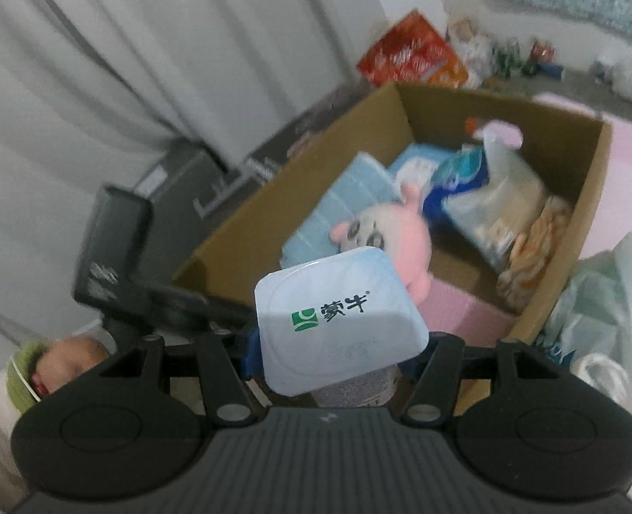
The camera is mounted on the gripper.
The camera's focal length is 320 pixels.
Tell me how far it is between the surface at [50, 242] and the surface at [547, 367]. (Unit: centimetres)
151.3 cm.
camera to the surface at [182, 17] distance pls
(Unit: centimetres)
86.7 cm.
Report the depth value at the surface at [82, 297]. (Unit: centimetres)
16.6 cm.
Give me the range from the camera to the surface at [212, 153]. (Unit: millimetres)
1172 mm.
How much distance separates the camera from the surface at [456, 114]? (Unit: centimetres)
33.7 cm.
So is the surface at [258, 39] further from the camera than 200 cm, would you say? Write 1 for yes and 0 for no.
0
